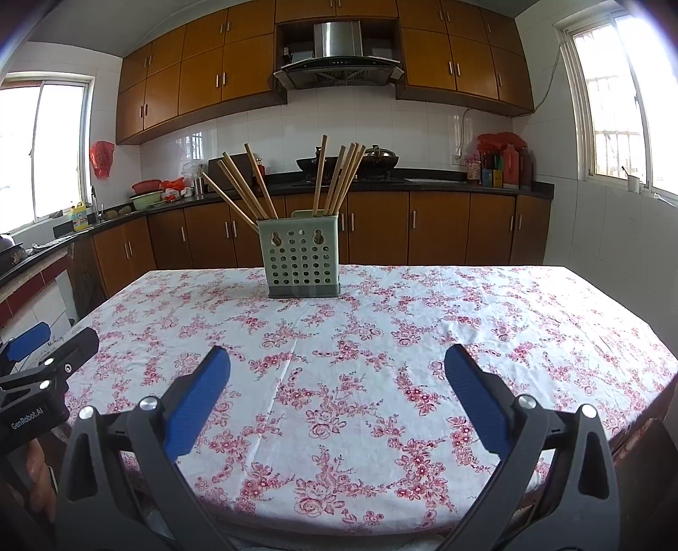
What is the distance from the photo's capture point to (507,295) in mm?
417

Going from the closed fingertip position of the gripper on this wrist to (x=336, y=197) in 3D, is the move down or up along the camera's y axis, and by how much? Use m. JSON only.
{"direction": "up", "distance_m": 0.150}

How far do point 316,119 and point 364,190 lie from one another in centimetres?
85.4

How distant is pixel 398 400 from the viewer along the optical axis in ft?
0.757

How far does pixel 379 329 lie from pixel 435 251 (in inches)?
53.59

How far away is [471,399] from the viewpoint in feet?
0.271

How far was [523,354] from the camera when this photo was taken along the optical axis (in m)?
0.263

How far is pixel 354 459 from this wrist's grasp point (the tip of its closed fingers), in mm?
120

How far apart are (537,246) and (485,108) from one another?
3.897 ft

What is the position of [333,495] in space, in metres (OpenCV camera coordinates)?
(-0.003, 0.162, 0.142)

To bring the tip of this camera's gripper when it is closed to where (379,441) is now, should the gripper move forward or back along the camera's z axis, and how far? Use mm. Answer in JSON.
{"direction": "forward", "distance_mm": 59}

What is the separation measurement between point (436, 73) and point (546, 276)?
1608 mm

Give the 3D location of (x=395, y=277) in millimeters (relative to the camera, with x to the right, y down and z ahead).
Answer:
(115, 2, 514)

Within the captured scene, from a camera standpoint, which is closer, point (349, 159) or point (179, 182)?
point (349, 159)

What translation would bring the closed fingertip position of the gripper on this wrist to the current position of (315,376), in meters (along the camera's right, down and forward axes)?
(-0.025, 0.072, 0.140)

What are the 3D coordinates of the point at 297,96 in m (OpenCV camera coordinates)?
(-0.318, -1.429, 1.691)

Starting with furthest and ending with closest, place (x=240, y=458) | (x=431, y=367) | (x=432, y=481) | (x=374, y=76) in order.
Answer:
(x=374, y=76) > (x=431, y=367) > (x=240, y=458) > (x=432, y=481)

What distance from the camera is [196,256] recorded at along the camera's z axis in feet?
5.363

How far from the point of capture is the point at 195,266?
1666 millimetres

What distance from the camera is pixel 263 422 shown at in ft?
0.682

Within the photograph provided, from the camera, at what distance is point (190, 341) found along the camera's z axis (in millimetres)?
322

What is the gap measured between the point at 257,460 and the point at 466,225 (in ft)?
5.435

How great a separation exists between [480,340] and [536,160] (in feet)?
6.732

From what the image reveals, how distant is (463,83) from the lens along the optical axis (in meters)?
1.287

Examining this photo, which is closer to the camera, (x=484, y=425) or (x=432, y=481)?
(x=484, y=425)

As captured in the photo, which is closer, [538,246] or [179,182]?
[538,246]

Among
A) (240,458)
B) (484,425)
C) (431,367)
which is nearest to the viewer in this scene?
(484,425)
